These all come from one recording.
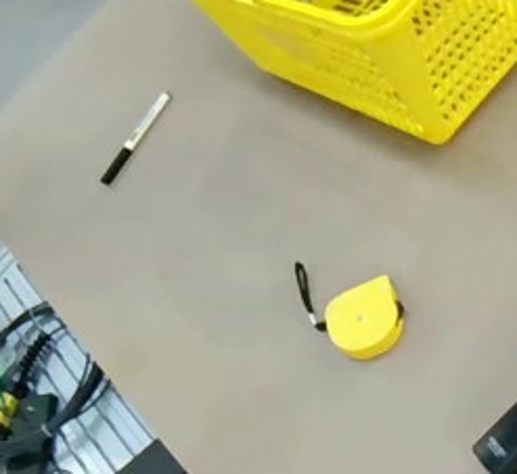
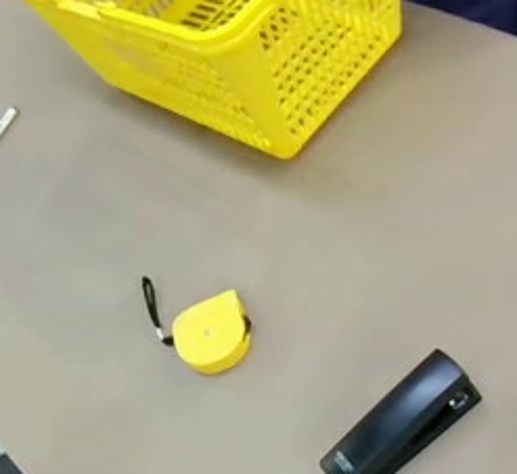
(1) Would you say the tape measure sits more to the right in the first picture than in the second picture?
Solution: yes
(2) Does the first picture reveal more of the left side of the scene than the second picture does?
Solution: yes
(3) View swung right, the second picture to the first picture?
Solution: no
